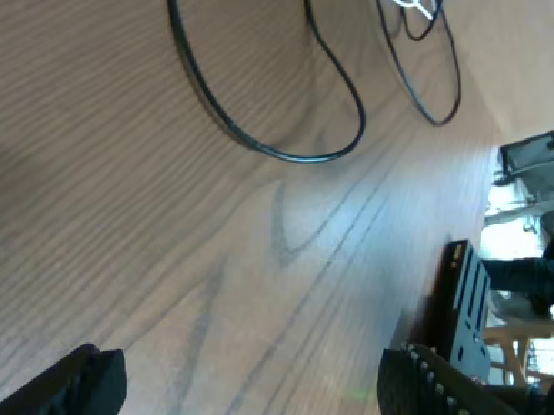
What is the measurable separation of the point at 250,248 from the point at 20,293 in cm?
13.7

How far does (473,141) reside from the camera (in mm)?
687

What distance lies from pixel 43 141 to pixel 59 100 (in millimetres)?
24

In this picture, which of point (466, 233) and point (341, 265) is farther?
point (466, 233)

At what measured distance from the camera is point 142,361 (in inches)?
8.41

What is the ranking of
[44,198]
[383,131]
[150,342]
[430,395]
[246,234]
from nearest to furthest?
[430,395] → [44,198] → [150,342] → [246,234] → [383,131]

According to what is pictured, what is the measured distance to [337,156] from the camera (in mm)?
379

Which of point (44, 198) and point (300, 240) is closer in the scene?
point (44, 198)

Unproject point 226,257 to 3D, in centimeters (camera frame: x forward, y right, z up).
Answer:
(26.9, -3.0, -2.9)

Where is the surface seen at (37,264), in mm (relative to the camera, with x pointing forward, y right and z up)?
(189, -100, -24)

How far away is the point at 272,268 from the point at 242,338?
5.1cm

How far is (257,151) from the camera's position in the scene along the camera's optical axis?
0.314m

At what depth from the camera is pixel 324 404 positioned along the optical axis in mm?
304

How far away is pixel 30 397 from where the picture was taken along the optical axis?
69 millimetres

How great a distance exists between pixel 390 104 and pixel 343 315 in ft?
0.829

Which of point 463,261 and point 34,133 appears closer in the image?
point 34,133

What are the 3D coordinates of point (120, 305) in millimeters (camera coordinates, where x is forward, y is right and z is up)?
(212, -73, -46)

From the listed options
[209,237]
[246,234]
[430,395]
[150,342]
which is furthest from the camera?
[246,234]

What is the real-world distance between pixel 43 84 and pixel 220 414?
0.185m

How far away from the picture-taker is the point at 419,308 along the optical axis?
1.424ft

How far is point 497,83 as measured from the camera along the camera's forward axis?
0.773m

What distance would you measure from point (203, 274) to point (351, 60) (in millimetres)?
292

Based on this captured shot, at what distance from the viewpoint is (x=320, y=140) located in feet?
1.234
